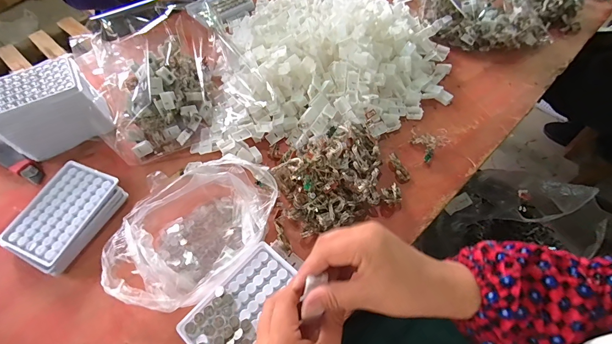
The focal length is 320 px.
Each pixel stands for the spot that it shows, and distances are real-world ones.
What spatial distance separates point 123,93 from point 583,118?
1.026 meters

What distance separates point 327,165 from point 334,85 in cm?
16.7

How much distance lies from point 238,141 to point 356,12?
1.049ft

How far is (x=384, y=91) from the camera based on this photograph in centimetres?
56.1

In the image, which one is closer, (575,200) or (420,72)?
(420,72)

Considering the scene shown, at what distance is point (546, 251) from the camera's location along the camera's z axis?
0.287 m

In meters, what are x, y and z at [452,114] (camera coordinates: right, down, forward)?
(0.256, -0.101, 0.547)

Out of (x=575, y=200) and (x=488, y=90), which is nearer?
(x=488, y=90)

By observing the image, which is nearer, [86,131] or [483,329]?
[483,329]

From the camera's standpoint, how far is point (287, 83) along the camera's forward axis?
20.73 inches

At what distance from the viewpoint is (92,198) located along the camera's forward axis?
43.4cm

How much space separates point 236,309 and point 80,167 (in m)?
0.321

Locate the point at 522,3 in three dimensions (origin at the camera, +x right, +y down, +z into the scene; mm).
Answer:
(466, -362, 671)

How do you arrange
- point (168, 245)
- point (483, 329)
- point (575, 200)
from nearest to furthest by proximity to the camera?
1. point (483, 329)
2. point (168, 245)
3. point (575, 200)

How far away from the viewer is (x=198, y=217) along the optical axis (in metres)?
0.446

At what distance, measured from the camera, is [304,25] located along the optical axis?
1.911ft

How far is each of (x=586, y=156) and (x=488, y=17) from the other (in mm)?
750

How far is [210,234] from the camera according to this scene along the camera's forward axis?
43.1cm

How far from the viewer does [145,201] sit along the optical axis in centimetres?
40.9

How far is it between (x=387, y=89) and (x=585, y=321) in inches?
16.11

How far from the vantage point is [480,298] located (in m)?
0.265

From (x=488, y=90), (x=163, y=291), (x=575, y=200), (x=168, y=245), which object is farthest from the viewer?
(x=575, y=200)

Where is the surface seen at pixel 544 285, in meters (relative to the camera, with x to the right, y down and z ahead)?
(0.204, 0.097, 0.272)
